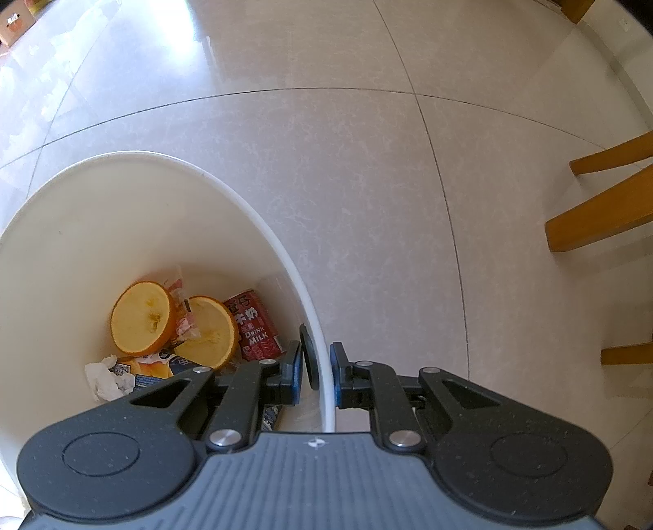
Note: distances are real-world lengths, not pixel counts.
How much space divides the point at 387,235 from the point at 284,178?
15.3 cm

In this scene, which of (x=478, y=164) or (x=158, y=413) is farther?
(x=478, y=164)

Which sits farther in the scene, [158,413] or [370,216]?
[370,216]

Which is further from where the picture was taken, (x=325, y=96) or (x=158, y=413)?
(x=325, y=96)

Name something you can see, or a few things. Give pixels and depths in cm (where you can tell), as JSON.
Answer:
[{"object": "red milk can", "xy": [255, 330], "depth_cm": 29.2}, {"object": "tissue", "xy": [106, 376]}, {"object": "white trash bin", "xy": [261, 228]}]

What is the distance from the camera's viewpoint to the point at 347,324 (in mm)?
351

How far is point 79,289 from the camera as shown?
18.7 cm

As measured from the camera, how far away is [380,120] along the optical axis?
414 mm

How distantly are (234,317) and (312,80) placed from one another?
396mm

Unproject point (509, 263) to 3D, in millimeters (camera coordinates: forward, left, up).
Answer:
(384, -278, 25)

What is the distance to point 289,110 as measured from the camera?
409 millimetres

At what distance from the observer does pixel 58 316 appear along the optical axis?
17.1cm

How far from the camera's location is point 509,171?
0.42 metres

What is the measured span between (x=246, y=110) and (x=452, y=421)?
0.47m

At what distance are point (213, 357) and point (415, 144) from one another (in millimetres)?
392

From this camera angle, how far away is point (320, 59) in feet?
1.43

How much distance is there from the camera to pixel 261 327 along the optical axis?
292 millimetres

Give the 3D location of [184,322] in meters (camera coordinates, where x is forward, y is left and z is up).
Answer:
(0.269, 0.126, -0.039)
